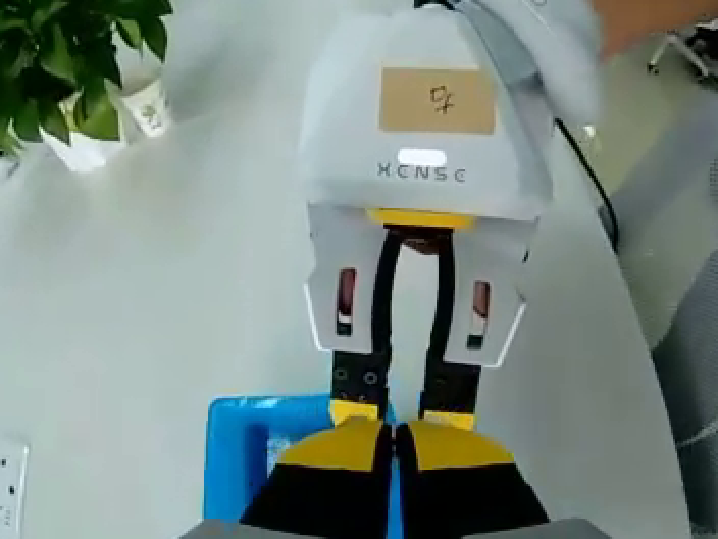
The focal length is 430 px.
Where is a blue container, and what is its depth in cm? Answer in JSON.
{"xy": [249, 429], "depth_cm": 27.9}
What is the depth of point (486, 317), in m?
0.16
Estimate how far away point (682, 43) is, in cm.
170.7
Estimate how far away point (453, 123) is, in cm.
9.1
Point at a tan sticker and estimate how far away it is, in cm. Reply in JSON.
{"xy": [421, 101], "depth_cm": 9.2}
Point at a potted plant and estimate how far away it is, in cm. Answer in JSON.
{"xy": [68, 25], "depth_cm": 31.6}
